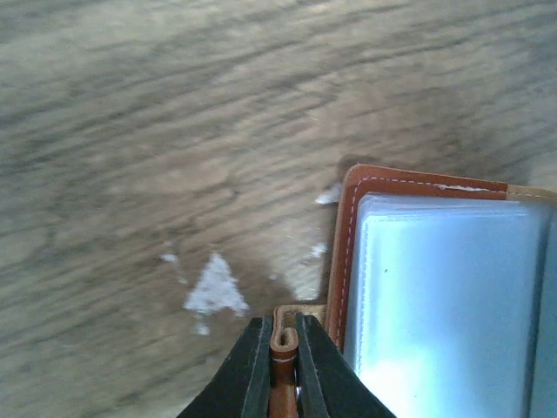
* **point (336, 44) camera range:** 9.2 centimetres
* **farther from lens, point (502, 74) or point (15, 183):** point (502, 74)
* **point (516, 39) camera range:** 10.6 centimetres
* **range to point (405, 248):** 9.2 centimetres
